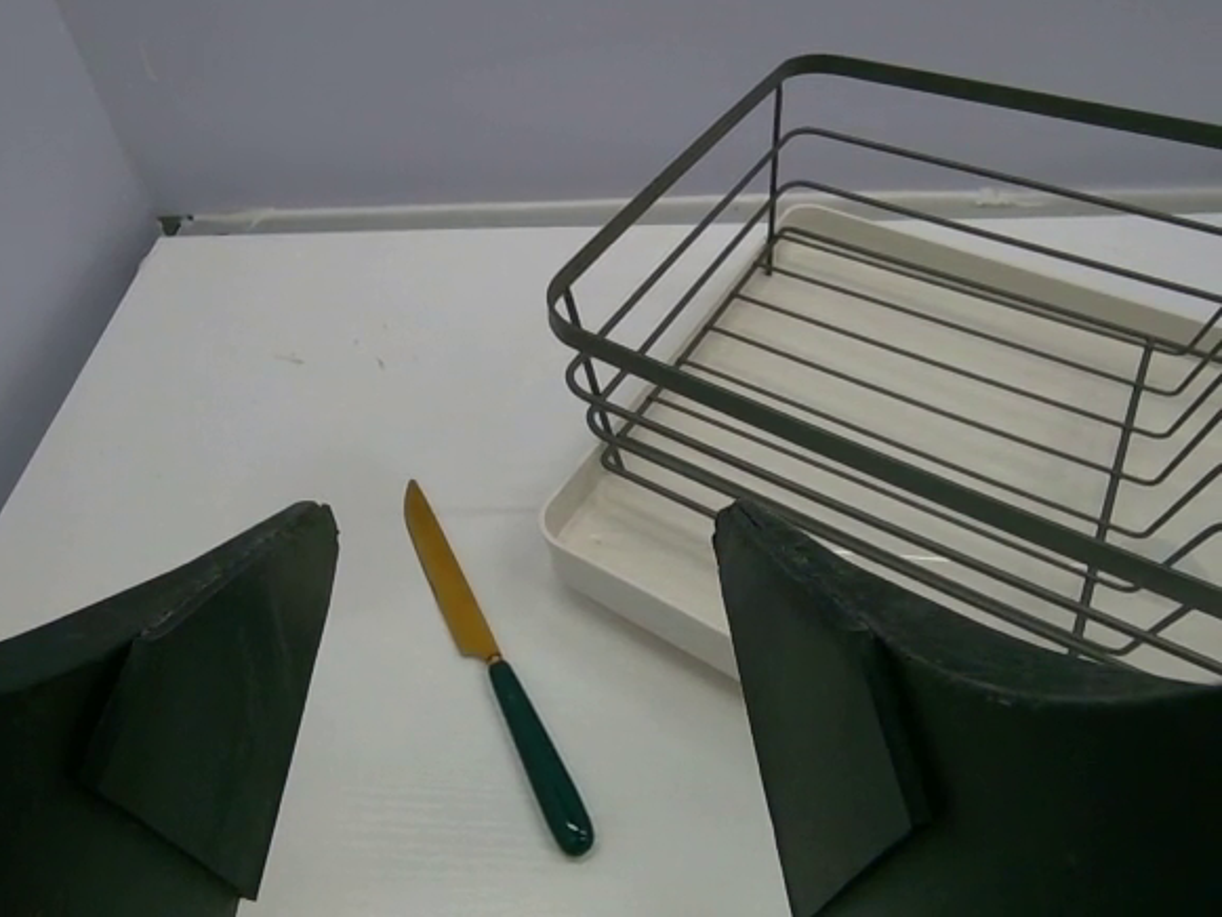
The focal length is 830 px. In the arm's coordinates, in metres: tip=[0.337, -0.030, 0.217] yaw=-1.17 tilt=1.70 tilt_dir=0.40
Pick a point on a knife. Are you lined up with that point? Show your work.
Knife: pixel (560, 802)
Spot straight below the gripper: (563, 882)
Gap right in the picture ≈ -0.001 m
Gap up in the picture ≈ 0.024 m
Picture right, in the arm's axes = (cos(yaw), sin(yaw)) = (cos(-1.17), sin(-1.17)) = (0.390, -0.921)
Picture up, in the arm's axes = (-sin(yaw), cos(yaw)) = (0.921, 0.390)
Move = gap right × picture right + gap up × picture up = -0.001 × (0.390, -0.921) + 0.024 × (0.921, 0.390) = (0.022, 0.010) m
Target = tip + move = (0.337, -0.030) + (0.022, 0.010) = (0.359, -0.020) m
Length of the move = √(0.022² + 0.010²) = 0.024 m
Lined up (within 0.02 m)? 0.024 ≥ 0.02, so no
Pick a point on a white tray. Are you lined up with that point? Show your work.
White tray: pixel (625, 543)
Spot straight below the gripper: (563, 882)
Gap right in the picture ≈ 0.029 m
Gap up in the picture ≈ 0.128 m
Picture right, in the arm's axes = (cos(yaw), sin(yaw)) = (cos(-1.17), sin(-1.17)) = (0.390, -0.921)
Picture up, in the arm's axes = (-sin(yaw), cos(yaw)) = (0.921, 0.390)
Move = gap right × picture right + gap up × picture up = 0.029 × (0.390, -0.921) + 0.128 × (0.921, 0.390) = (0.129, 0.023) m
Target = tip + move = (0.337, -0.030) + (0.129, 0.023) = (0.466, -0.007) m
Length of the move = √(0.129² + 0.023²) = 0.131 m
Lined up (within 0.02 m)? 0.131 ≥ 0.02, so no
